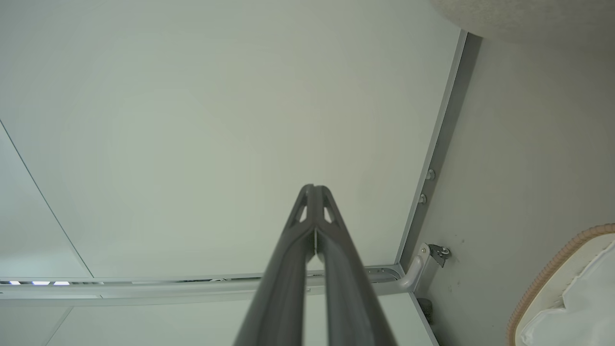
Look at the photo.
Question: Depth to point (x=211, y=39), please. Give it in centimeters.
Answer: about 52.4 cm

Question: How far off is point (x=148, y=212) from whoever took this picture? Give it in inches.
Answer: about 28.1 in

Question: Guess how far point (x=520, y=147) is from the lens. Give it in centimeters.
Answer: about 48.8 cm

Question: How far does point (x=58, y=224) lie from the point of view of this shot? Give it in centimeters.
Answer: about 69.5 cm

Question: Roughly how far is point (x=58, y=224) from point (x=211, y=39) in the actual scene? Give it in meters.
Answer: about 0.745 m

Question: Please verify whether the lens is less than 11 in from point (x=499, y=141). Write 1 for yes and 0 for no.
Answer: 0

